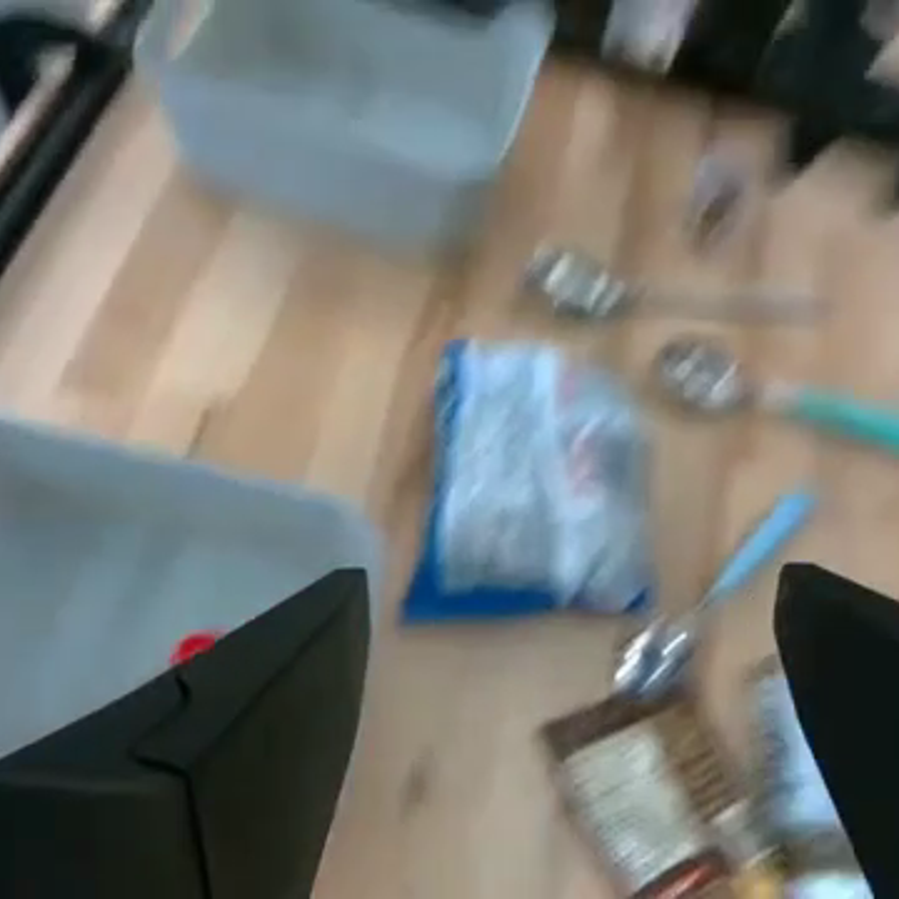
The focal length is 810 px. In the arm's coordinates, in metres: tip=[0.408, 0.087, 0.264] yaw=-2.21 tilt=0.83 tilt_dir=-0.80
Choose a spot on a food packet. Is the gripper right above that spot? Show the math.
Food packet: pixel (535, 540)
Going straight down, the gripper lands at: (419, 782)
Error right in the picture ≈ 0.044 m
Error up in the picture ≈ 0.097 m
Picture right, in the arm's axes = (cos(yaw), sin(yaw)) = (cos(-2.21), sin(-2.21)) = (-0.597, -0.803)
Picture up, in the arm's axes = (-sin(yaw), cos(yaw)) = (0.803, -0.597)
Move = error right * picture right + error up * picture up = 0.044 * (-0.597, -0.803) + 0.097 * (0.803, -0.597) = (0.052, -0.093) m
New position = tip + move = (0.408, 0.087) + (0.052, -0.093) = (0.460, -0.006) m
Distance to move = sqrt(0.052^2 + (-0.093)^2) = 0.107 m
Lined up (within 0.02 m)? 0.107 >= 0.02, so no
